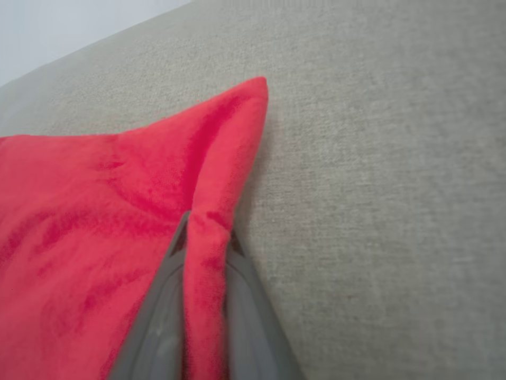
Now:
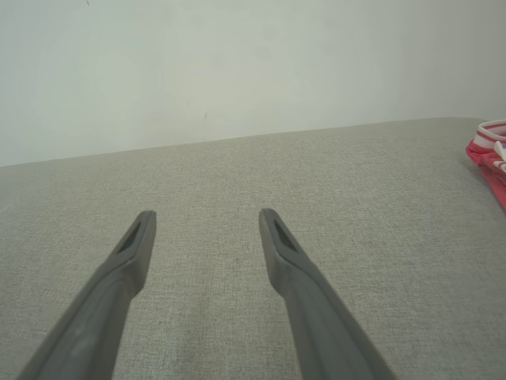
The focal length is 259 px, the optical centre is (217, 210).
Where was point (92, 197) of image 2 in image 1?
[104, 72]
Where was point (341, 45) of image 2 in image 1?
out of view
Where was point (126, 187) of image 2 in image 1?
[146, 49]
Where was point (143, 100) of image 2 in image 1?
out of view
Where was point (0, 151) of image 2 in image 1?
[15, 67]
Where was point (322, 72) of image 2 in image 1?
out of view
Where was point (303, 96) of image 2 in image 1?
out of view
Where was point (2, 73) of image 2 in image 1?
out of view
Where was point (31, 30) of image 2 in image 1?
out of view
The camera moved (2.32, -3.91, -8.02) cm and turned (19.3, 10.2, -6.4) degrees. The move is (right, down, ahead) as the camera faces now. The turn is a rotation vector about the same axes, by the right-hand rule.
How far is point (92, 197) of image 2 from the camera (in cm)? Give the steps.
Match in image 1: (104, 72)
Lens distortion: small
Corrected for the turn = (104, 72) rotated by (-19.3, -10.2, 6.4) degrees = (74, 150)
Shift in y = 150 - 197 = -47 px
Pixels from centre = 150 - 210 = -60 px
Depth = (focal length · move down - pixels from centre · move ahead) / shift = (259 · (-3.91) - (-60) · (-8.02)) / (-47) = (-1012.69 - 481.2) / (-47) = -1493.89 / (-47) = 31.8 cm
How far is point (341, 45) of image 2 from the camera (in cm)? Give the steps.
Match in image 1: out of view, so can't triangulate
Estimated depth ≈ 47.4 cm
